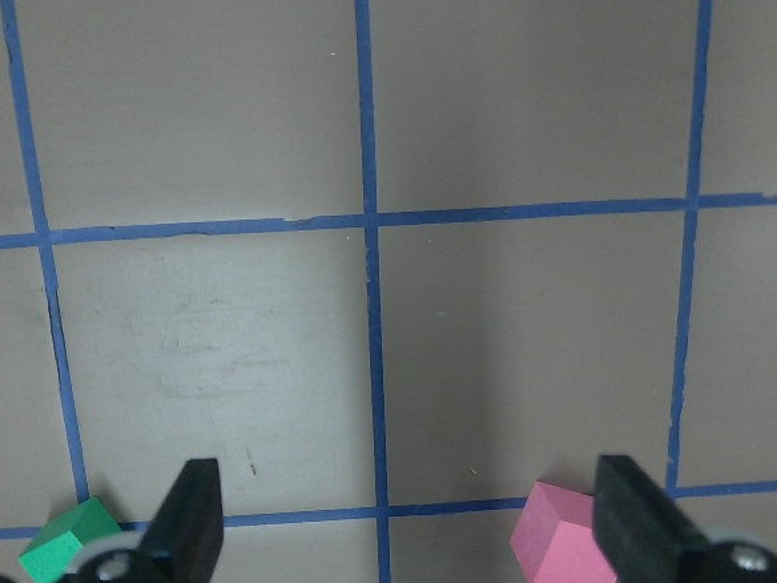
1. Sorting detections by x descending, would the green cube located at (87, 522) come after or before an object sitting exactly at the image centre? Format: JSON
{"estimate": "after"}
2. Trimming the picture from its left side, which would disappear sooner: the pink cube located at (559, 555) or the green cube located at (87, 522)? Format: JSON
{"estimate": "the green cube"}
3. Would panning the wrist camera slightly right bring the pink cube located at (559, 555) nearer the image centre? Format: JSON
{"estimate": "yes"}
